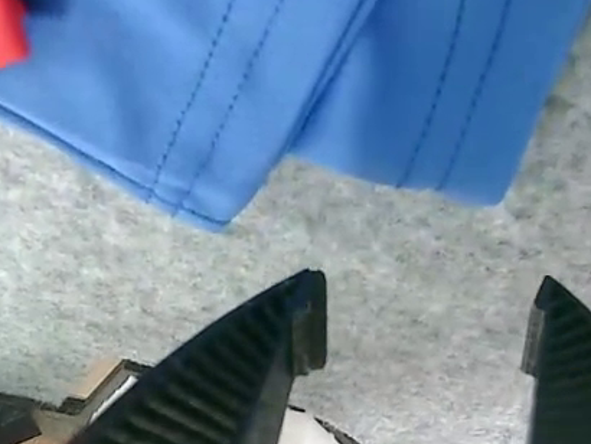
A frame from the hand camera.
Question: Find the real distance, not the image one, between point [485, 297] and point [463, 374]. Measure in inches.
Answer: Around 1.5in, point to point.

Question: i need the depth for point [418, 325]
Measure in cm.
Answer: Roughly 17.6cm.

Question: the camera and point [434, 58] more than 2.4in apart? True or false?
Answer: True.

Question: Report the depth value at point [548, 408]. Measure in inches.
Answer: I'd estimate 3.5in.

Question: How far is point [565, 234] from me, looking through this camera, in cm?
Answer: 13.6cm or so.

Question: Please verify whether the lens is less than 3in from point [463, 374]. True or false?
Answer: False.

